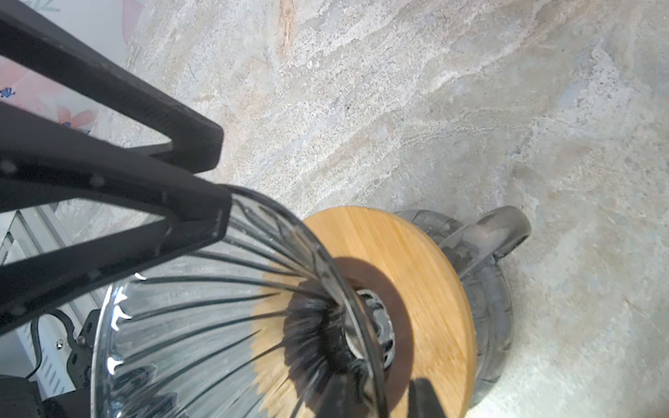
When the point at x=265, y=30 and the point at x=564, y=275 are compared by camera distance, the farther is the point at x=265, y=30.
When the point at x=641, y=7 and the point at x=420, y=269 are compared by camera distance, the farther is the point at x=641, y=7.
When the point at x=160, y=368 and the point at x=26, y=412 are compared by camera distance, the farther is the point at x=26, y=412.
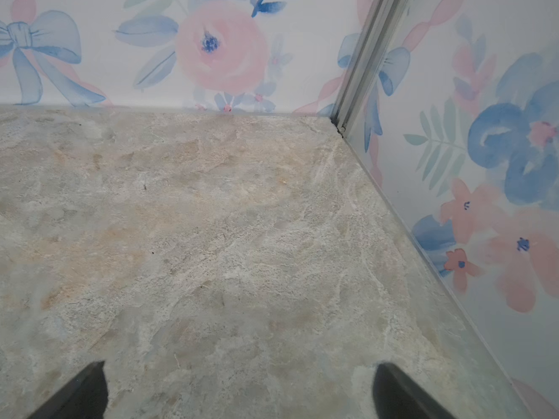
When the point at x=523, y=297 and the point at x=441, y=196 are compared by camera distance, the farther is the point at x=441, y=196.
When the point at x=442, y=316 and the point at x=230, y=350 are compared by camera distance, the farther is the point at x=442, y=316.
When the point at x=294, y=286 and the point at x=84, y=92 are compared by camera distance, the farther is the point at x=84, y=92.
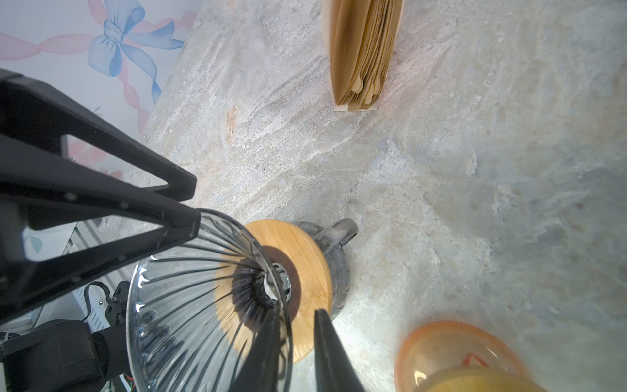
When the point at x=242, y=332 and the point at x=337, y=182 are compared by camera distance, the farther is the point at x=337, y=182.
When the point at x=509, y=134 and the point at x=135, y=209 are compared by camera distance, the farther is the point at x=509, y=134.
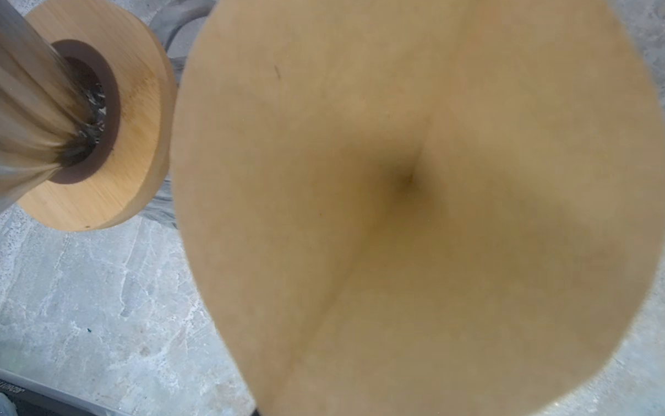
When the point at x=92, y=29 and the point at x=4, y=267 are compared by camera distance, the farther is the point at x=4, y=267.
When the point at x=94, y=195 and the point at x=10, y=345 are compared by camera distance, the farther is the point at x=10, y=345.
